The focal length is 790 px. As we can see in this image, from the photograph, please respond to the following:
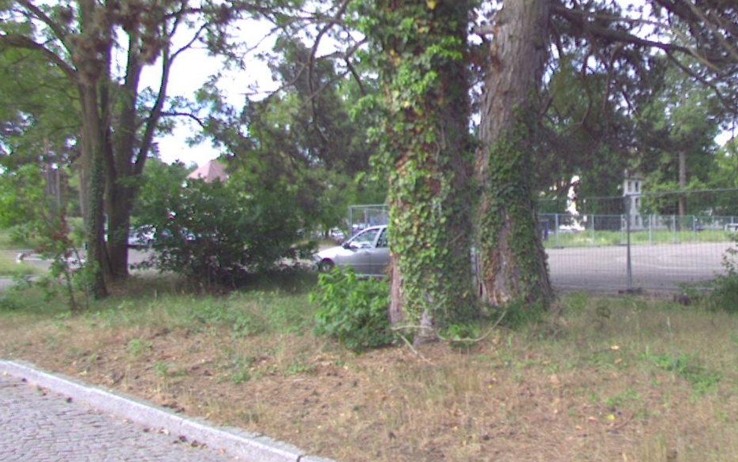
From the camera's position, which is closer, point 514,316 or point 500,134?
point 514,316

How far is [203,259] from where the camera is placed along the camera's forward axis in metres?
15.7

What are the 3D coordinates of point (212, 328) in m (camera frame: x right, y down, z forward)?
(-1.84, 1.15, 10.03)

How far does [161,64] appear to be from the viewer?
38.0ft

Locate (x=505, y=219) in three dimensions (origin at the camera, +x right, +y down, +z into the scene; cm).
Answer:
(163, -13, 920)

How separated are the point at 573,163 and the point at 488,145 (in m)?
8.90

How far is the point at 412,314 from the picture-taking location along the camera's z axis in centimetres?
724

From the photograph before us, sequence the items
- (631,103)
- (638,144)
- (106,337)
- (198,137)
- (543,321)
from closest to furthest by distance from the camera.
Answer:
(543,321) → (106,337) → (638,144) → (631,103) → (198,137)

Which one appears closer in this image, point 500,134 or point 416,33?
point 416,33

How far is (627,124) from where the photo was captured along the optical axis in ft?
44.4

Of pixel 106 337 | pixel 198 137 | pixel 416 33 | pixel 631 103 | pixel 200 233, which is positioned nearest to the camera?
pixel 416 33

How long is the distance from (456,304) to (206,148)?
11201mm

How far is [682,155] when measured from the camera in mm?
15533

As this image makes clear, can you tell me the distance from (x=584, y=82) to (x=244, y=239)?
6664 mm

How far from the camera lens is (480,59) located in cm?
786

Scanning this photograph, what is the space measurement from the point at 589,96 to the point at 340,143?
4.61m

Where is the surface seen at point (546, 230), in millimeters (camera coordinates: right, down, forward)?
(2209, -5, 9534)

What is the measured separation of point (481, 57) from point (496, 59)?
0.27m

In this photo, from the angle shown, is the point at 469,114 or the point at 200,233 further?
the point at 200,233

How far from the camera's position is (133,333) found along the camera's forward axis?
9.55 m

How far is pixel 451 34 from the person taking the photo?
7385 millimetres

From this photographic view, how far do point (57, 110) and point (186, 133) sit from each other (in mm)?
3107

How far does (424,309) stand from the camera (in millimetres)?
7176
